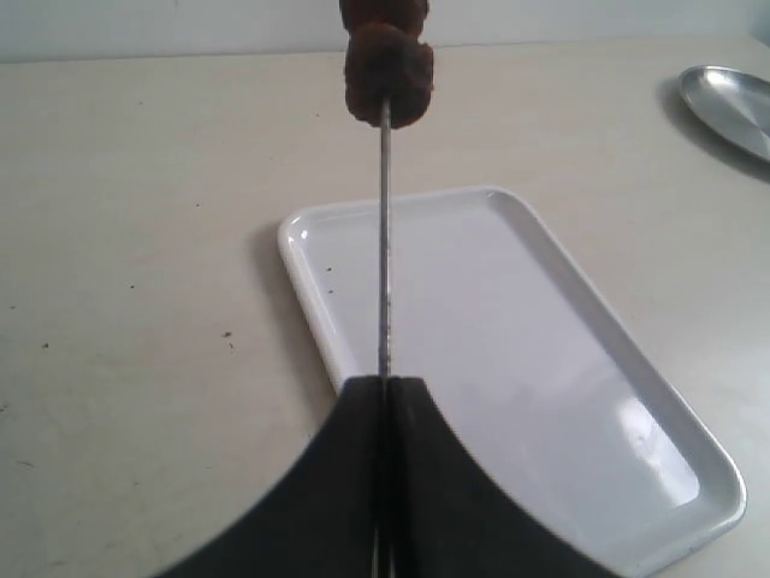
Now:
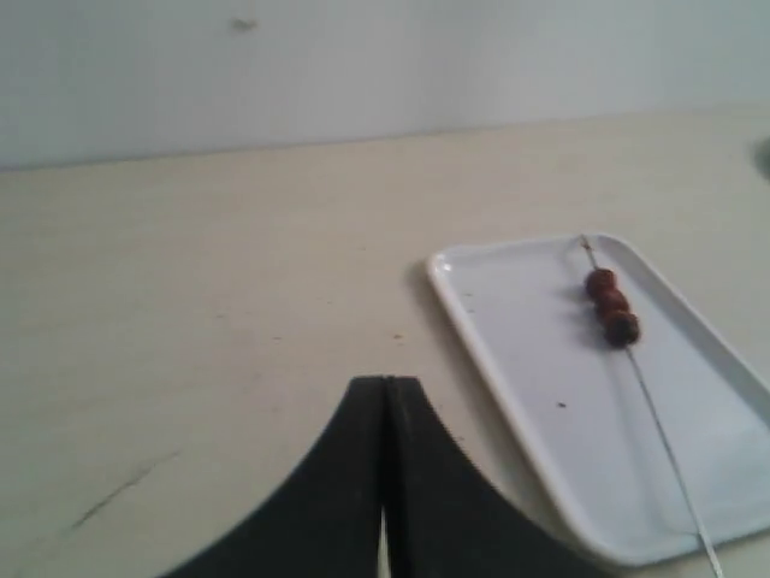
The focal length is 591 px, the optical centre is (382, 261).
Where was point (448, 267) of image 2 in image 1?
[306, 235]
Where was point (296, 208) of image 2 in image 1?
[103, 142]
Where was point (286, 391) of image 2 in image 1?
[50, 427]
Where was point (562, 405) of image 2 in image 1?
hidden
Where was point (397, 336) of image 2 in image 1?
[228, 333]
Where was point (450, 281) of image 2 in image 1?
[307, 253]
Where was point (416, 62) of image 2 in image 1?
out of view
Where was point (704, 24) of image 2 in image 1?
out of view
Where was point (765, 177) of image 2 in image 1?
[674, 126]
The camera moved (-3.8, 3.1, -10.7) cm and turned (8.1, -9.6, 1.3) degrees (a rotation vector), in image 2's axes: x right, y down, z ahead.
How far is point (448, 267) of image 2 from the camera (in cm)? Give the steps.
Match in image 1: (306, 235)
Lens distortion: small
Without the rotation = (306, 235) rotated by (-8.1, 9.6, -1.3) degrees = (406, 319)
Parallax in y = 319 - 267 = 52 px
Pixels from centre = 319 - 261 = 58 px
Depth = (focal length × move down - pixels from centre × move ahead) / parallax = (591 × 3.1 - 58 × (-10.7)) / 52 = (1832.1 - (-620.6)) / 52 = 2452.7 / 52 = 47.2 cm
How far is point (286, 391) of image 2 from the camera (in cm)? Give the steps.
Match in image 1: (50, 427)
Lens distortion: small
Without the rotation = (50, 427) rotated by (-8.1, 9.6, -1.3) degrees = (162, 511)
Parallax in x = 162 - 286 = -124 px
Pixels from centre = 162 - 382 = -220 px
Depth = (focal length × move right - pixels from centre × move ahead) / parallax = (591 × (-3.8) - (-220) × (-10.7)) / (-124) = (-2245.8 - 2354) / (-124) = -4599.8 / (-124) = 37.1 cm
